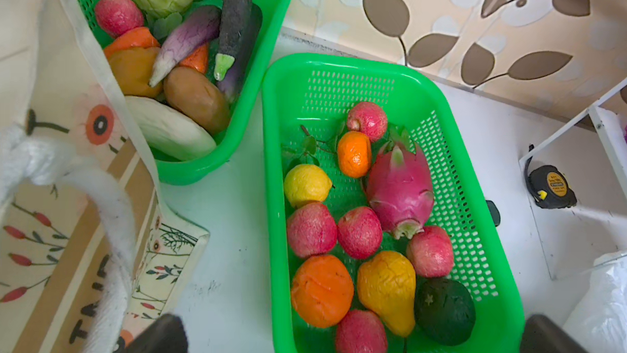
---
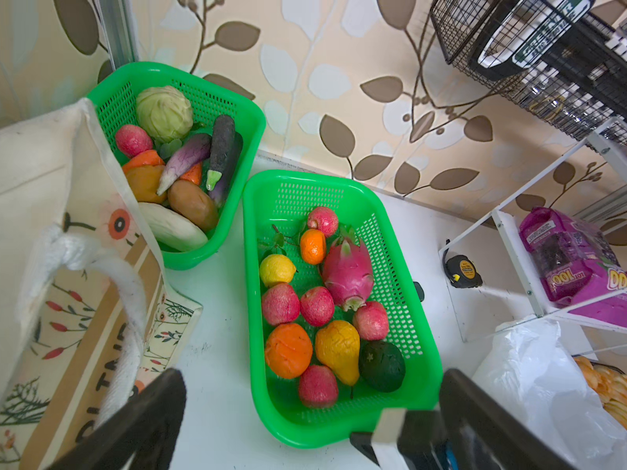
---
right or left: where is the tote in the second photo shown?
left
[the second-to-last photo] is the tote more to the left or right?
left
